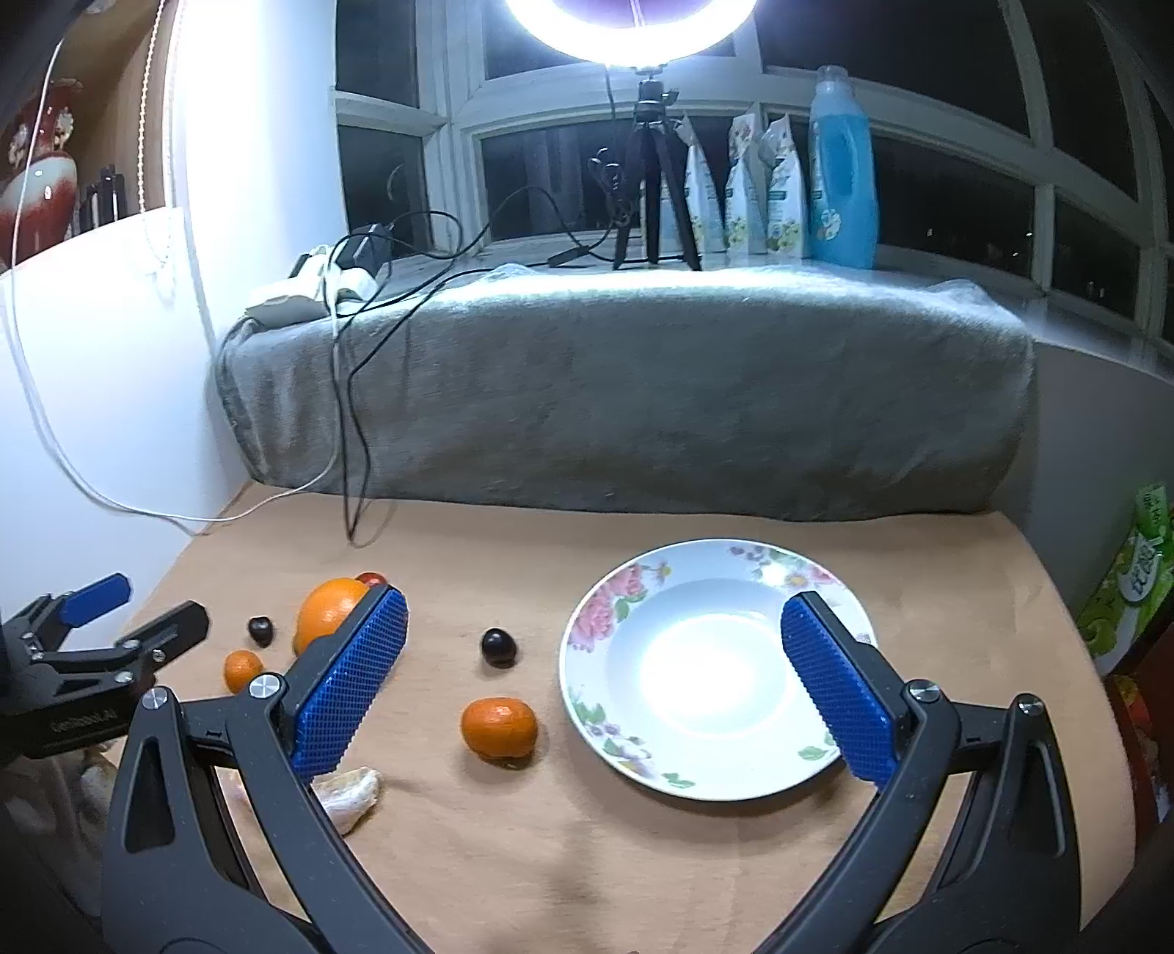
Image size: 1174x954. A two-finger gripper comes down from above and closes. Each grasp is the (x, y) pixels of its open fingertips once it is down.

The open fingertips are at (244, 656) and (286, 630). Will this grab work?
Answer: No

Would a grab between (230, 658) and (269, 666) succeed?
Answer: No

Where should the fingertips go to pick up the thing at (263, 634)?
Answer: [[242, 642], [285, 623]]

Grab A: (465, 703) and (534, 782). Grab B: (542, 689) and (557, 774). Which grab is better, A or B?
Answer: A

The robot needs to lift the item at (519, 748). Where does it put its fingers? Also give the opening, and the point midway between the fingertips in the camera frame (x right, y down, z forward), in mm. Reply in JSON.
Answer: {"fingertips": [[459, 750], [553, 726]], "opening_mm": 54, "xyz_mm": [-46, 147, 206]}

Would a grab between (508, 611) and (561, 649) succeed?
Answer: No

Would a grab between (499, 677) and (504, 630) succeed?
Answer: Yes

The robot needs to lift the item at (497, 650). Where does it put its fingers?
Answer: [[492, 682], [508, 626]]

